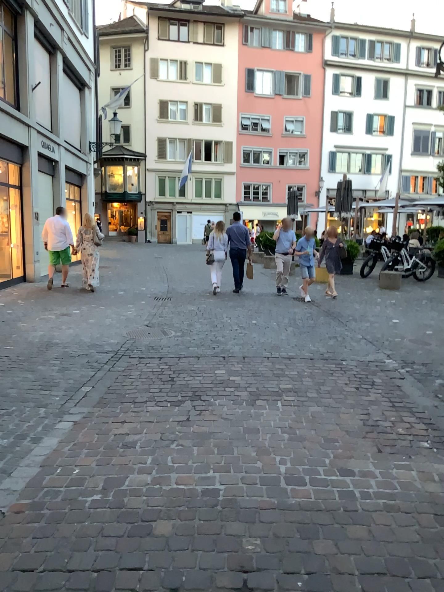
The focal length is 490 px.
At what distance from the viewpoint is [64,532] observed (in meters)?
2.19

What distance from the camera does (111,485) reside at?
258 cm

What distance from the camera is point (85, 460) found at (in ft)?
9.47

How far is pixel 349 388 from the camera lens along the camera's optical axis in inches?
166

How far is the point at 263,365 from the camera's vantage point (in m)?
4.87

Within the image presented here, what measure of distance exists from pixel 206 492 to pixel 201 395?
1561 mm

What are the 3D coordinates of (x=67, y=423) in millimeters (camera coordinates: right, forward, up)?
(-1087, 3445, -944)

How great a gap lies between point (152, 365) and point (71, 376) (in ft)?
2.64

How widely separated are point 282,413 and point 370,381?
4.02 ft

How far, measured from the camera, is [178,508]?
7.69ft

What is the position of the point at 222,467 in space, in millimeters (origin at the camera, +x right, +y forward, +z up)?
(5, 2756, -1003)

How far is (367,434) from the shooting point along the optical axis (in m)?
3.22

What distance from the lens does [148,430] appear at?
3309 millimetres

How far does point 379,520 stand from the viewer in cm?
225

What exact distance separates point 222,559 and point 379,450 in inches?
54.8

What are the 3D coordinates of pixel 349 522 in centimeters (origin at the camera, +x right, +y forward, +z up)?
(59, 223, -107)

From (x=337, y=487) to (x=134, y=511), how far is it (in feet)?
3.41
